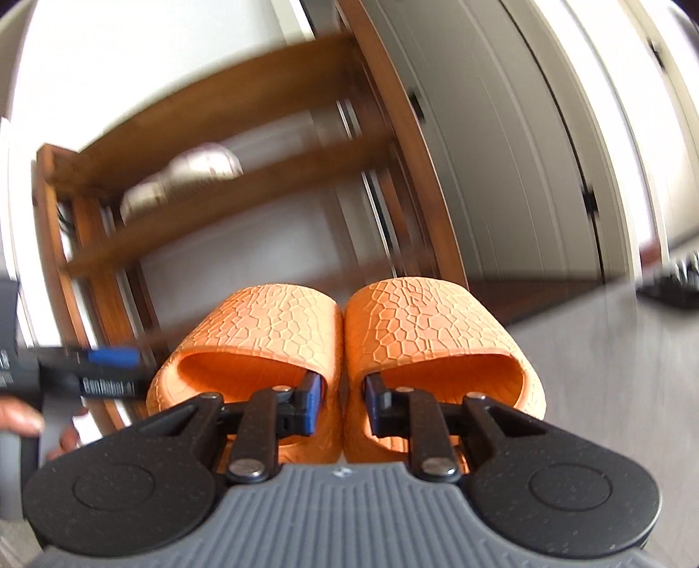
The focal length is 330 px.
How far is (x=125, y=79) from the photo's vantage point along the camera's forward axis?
2.153 feet

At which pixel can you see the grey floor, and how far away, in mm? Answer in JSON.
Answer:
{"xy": [611, 371], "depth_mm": 415}

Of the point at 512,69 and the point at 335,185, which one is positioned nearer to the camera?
the point at 335,185

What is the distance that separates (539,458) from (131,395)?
0.731ft

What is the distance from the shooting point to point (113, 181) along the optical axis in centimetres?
58.2

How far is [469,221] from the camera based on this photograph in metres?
1.43

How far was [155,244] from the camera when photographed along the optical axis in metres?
0.62

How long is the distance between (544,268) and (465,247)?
18.80 inches

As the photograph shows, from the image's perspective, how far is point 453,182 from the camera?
1444mm

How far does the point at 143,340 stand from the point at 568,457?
55.8 cm

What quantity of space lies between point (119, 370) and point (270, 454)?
0.17m

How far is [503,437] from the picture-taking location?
0.206 ft

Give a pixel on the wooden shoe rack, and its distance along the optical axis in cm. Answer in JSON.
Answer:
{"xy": [244, 183], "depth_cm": 46.0}

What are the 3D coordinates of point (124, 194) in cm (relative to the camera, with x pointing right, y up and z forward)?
(-58.5, 26.1, 67.9)

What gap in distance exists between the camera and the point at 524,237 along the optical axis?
1.15 metres

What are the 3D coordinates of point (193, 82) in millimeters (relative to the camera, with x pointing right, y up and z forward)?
(-242, 332, 391)

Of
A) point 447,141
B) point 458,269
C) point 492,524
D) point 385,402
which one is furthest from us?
point 447,141

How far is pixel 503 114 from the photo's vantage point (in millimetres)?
1006

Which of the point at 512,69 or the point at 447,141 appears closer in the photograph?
the point at 512,69
